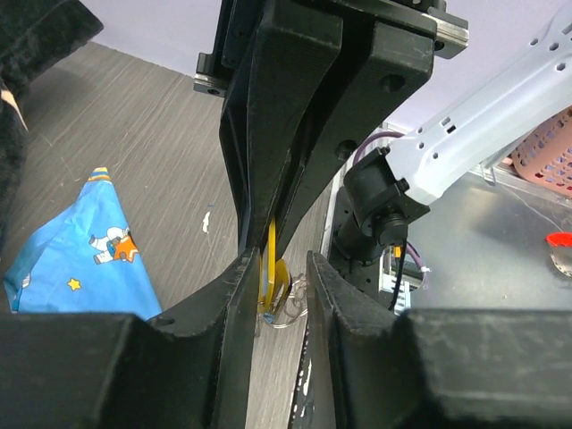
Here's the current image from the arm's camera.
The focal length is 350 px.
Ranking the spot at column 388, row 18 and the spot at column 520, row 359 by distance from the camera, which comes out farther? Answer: the spot at column 388, row 18
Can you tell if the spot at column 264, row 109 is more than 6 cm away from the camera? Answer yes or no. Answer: yes
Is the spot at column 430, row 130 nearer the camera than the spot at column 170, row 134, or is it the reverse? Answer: the spot at column 430, row 130
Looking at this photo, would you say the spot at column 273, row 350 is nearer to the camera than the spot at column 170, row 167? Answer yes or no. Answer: yes
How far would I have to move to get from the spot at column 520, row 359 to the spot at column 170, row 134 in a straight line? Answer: 54.3 cm
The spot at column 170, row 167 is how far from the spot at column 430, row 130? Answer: 33.4 cm
